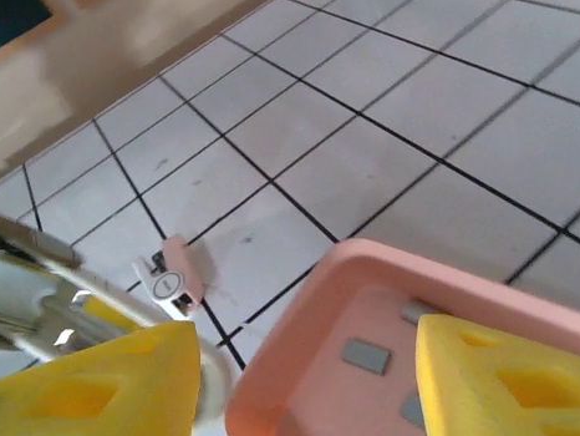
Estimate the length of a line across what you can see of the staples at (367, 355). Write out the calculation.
Actual span ≈ 2.7 cm
Endpoints: (344, 347), (388, 364)
Span in pixels = √((388 − 344)² + (364 − 347)²) = 47 px
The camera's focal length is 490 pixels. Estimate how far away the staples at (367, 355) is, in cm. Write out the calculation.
Distance from the camera = focal length × actual span / span in pixels = 490 × 2.7 / 47 = 28.1 cm
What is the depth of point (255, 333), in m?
0.323
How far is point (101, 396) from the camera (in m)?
0.071
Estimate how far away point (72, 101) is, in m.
0.678
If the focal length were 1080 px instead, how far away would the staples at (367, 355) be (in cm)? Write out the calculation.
Distance from the camera = focal length × actual span / span in pixels = 1080 × 2.7 / 47 = 62.0 cm
